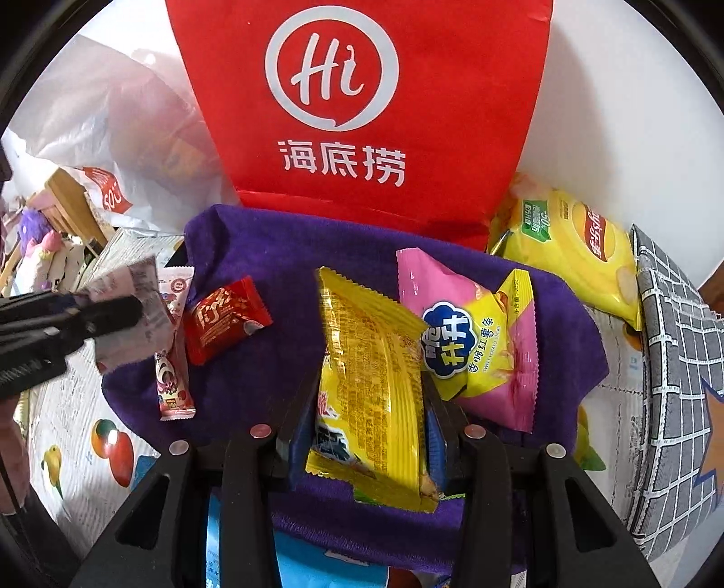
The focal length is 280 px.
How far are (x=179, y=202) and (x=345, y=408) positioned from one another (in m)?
0.269

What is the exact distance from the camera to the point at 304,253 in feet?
0.755

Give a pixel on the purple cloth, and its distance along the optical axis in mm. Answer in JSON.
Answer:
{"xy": [272, 253], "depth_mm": 236}

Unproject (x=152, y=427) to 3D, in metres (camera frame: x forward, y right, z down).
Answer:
(0.143, -0.155, 0.086)

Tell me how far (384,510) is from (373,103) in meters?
0.235

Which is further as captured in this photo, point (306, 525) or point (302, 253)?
point (302, 253)

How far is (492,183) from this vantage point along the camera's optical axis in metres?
0.142

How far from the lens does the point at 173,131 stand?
17.6 centimetres

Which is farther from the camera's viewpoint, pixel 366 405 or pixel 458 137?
pixel 458 137

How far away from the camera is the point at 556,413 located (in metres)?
0.138

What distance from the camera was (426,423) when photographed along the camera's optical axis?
0.291 feet

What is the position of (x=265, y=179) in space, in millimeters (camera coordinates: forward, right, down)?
(203, -85, -107)

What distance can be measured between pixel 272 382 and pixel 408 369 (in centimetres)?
12.4

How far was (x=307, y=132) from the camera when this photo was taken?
0.503 feet

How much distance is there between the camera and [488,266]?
7.35 inches

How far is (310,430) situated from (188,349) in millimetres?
149

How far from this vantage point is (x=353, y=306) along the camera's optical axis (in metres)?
0.089

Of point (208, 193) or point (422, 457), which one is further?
point (208, 193)

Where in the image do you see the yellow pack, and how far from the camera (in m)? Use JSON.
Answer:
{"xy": [371, 384], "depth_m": 0.084}
